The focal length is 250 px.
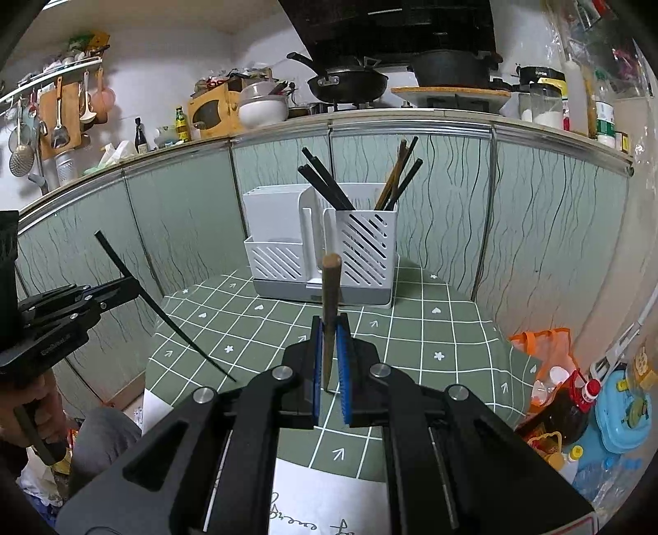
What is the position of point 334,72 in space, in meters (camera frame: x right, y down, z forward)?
(0.030, -0.667, 0.703)

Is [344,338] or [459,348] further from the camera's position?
[459,348]

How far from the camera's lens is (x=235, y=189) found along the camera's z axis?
3.144 ft

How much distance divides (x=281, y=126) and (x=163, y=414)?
0.81m

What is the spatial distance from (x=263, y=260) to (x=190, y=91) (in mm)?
1400

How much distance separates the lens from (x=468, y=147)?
19.25 inches

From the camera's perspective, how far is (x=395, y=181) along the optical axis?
29.4cm

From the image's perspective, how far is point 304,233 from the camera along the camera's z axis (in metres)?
0.37

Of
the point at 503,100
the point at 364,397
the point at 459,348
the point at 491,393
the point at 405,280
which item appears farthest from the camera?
the point at 503,100

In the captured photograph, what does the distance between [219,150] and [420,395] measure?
1.01 metres

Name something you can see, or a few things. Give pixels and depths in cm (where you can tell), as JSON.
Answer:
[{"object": "black chopstick", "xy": [168, 319]}, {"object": "holder", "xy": [284, 247], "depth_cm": 38.4}, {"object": "wooden chopstick", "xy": [329, 305], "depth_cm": 10.5}]

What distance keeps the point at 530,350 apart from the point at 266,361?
1.881 ft

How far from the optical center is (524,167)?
1.372ft

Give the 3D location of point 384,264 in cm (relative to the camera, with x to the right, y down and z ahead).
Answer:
(8.3, 0.2, 35.7)

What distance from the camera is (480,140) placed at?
1.519 feet

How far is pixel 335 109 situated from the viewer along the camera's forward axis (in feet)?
2.69

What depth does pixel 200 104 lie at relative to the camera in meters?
1.05

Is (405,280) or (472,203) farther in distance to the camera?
(472,203)
